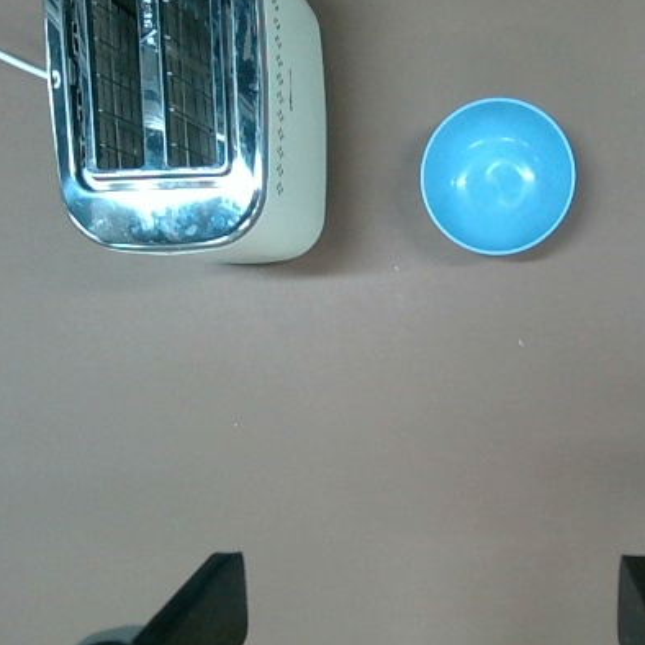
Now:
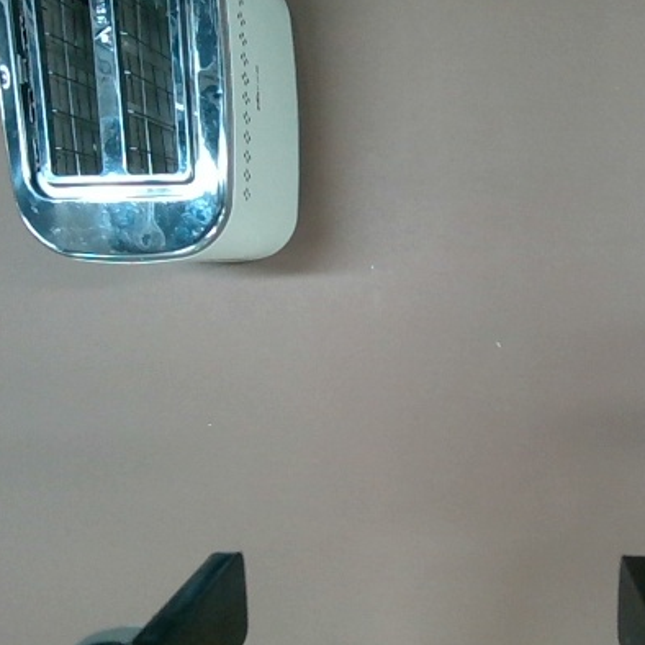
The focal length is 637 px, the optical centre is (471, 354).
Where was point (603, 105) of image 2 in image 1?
[620, 109]
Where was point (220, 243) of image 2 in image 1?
[252, 236]
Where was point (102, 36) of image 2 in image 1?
[147, 39]
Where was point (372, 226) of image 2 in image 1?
[396, 228]
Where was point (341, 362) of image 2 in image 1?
[365, 361]
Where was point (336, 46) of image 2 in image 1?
[363, 57]
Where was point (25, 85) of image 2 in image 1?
[74, 87]
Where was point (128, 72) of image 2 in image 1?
[170, 74]
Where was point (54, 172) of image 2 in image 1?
[98, 167]
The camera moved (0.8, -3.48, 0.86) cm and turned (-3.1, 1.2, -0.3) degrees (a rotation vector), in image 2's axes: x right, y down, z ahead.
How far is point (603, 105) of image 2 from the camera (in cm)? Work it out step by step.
In image 1: (620, 109)
Lens distortion: small
Corrected for the turn = (620, 109) rotated by (3.1, -1.2, 0.3) degrees = (611, 71)
Disparity in y = 71 - 105 = -34 px
Pixels from centre = 71 - 354 = -283 px
Depth = (focal length * move down - pixels from centre * move ahead) / disparity = (637 * (-3.48) - (-283) * 0.86) / (-34) = (-2216.76 - (-243.38)) / (-34) = -1973.38 / (-34) = 58.0 cm
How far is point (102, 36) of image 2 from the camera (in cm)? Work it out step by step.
In image 1: (147, 39)
Lens distortion: small
Corrected for the turn = (147, 39) rotated by (3.1, -1.2, 0.3) degrees = (122, -11)
Disparity in y = -11 - 36 = -47 px
Pixels from centre = -11 - 354 = -365 px
Depth = (focal length * move down - pixels from centre * move ahead) / disparity = (637 * (-3.48) - (-365) * 0.86) / (-47) = (-2216.76 - (-313.9)) / (-47) = -1902.86 / (-47) = 40.5 cm
